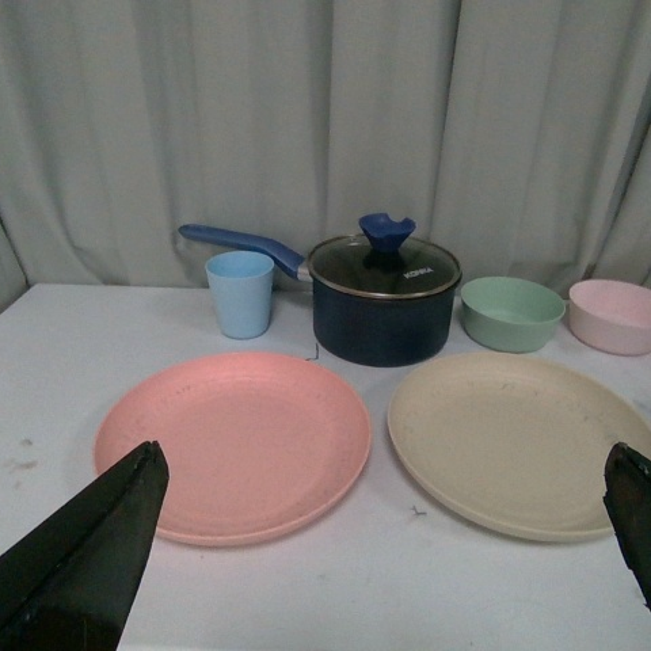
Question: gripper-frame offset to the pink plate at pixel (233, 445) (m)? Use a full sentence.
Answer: The TCP reaches the pink plate at pixel (233, 445) after a tool-frame translation of 0.087 metres left, 0.251 metres down and 0.282 metres forward.

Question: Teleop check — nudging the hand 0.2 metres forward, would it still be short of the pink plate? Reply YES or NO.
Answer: YES

